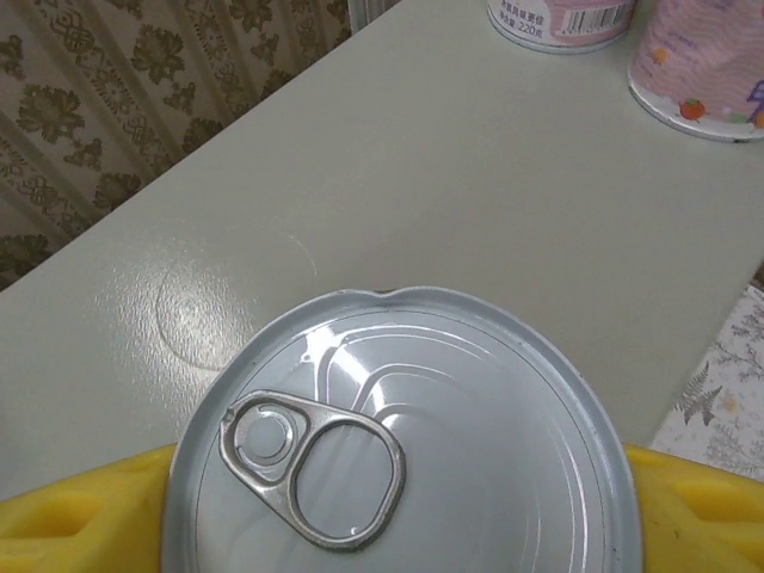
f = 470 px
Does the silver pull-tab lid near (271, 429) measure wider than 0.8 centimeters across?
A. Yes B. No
A
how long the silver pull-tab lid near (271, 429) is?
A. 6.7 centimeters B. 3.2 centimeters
B
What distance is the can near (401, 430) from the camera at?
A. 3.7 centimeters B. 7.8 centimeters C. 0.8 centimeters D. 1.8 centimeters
B
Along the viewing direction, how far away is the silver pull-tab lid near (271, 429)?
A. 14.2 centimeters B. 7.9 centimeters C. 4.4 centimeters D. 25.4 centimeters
B
